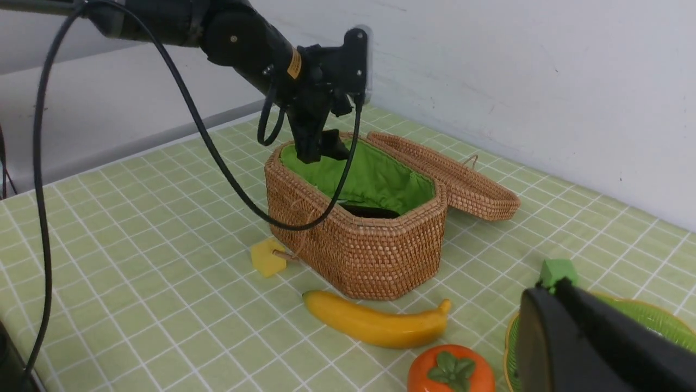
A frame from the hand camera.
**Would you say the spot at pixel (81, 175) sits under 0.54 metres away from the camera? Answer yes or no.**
no

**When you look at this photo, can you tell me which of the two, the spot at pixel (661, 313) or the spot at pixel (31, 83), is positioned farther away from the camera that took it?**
spot at pixel (31, 83)

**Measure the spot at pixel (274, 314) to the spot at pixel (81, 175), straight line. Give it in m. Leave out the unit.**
0.528

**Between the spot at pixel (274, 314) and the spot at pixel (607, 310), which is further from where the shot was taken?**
spot at pixel (274, 314)

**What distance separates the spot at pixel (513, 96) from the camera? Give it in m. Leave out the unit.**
0.893

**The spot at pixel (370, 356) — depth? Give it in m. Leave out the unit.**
0.575

